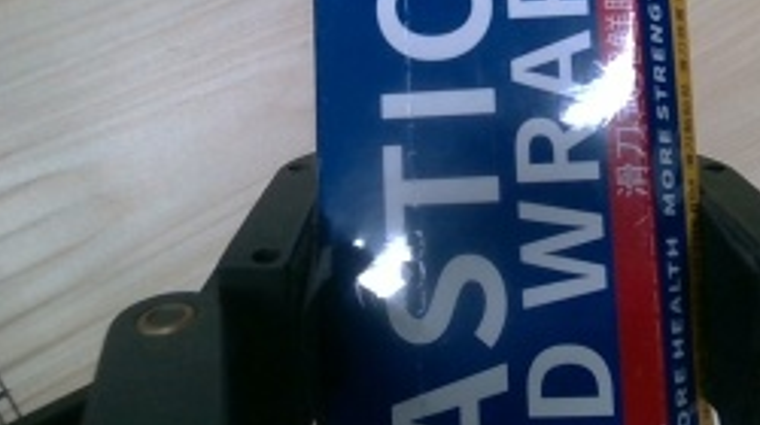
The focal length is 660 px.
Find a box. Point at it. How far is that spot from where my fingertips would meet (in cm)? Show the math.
Where the fingertips would meet: pixel (494, 201), depth ≈ 11.4 cm
Box: pixel (515, 411), depth ≈ 6.7 cm
Ahead = object depth - fingertip depth = 6.7 - 11.4 = -4.7 cm
Right of the fingertips ≈ -0.2 cm
Down from the fingertips ≈ 1.8 cm
Straight-line distance = √(ahead² + right² + down²) = √((-4.7)² + (-0.2)² + 1.8²) = 5.0 cm
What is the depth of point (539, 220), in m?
0.069
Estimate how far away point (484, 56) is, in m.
0.071
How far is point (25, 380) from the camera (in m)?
0.222
